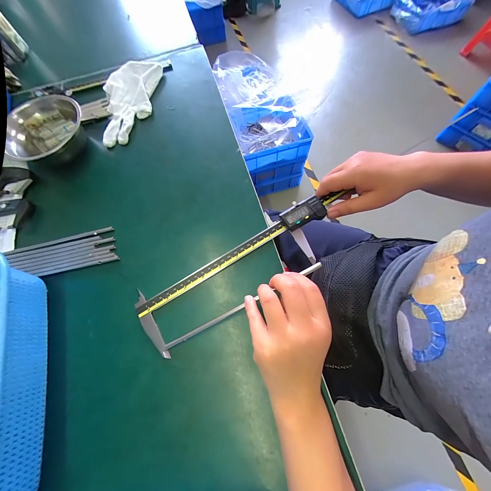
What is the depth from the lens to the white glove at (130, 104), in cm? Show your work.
Edge pixels: (136, 61), (111, 148)
Actual size across the line of sight ≈ 15.9 cm
Size in pixels = √((136 - 111)² + (148 - 61)²) = 91 px
Focal length ≈ 210 px
Depth = focal length × actual size / size in pixels = 210 × 15.9 / 91 = 36.7 cm
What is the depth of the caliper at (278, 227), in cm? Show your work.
Edge pixels: (145, 332), (351, 190)
Actual size across the line of sight ≈ 32.3 cm
Size in pixels = √((351 - 145)² + (332 - 190)²) = 250 px
Depth = focal length × actual size / size in pixels = 210 × 32.3 / 250 = 27.1 cm
